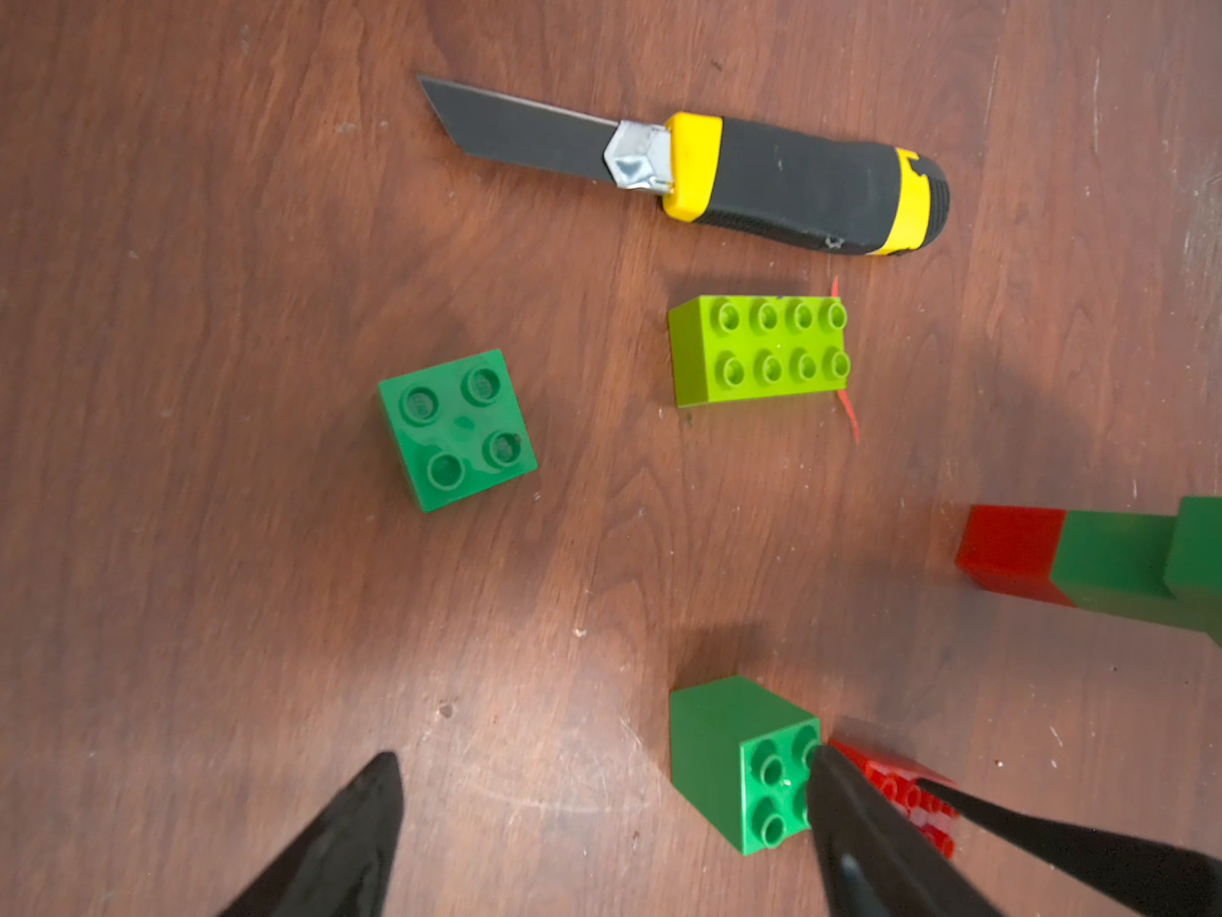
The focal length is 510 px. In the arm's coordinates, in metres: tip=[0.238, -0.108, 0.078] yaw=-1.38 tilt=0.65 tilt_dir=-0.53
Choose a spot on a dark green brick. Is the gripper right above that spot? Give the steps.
Dark green brick: at (745, 762)
Going straight down, the gripper lands at: (509, 650)
Error right in the picture ≈ 0.059 m
Error up in the picture ≈ -0.028 m
Picture right, in the arm's axes = (cos(yaw), sin(yaw)) = (cos(-1.38), sin(-1.38)) = (0.190, -0.982)
Picture up, in the arm's axes = (-sin(yaw), cos(yaw)) = (0.982, 0.190)
Move = error right × picture right + error up × picture up = 0.059 × (0.190, -0.982) + (-0.028) × (0.982, 0.190) = (-0.016, -0.063) m
Target = tip + move = (0.238, -0.108) + (-0.016, -0.063) = (0.222, -0.171) m
Distance to move = √((-0.016)² + (-0.063)²) = 0.065 m
Lined up (within 0.02 m)? 0.065 ≥ 0.02, so no
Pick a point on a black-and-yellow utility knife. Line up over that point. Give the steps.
Black-and-yellow utility knife: at (760, 175)
Going straight down, the gripper lands at: (509, 650)
Error right in the picture ≈ 0.081 m
Error up in the picture ≈ 0.145 m
Picture right, in the arm's axes = (cos(yaw), sin(yaw)) = (cos(-1.38), sin(-1.38)) = (0.190, -0.982)
Picture up, in the arm's axes = (-sin(yaw), cos(yaw)) = (0.982, 0.190)
Move = error right × picture right + error up × picture up = 0.081 × (0.190, -0.982) + 0.145 × (0.982, 0.190) = (0.158, -0.052) m
Target = tip + move = (0.238, -0.108) + (0.158, -0.052) = (0.396, -0.160) m
Distance to move = √(0.158² + (-0.052)²) = 0.166 m
Lined up before the move (within 0.02 m)? 0.166 ≥ 0.02, so no
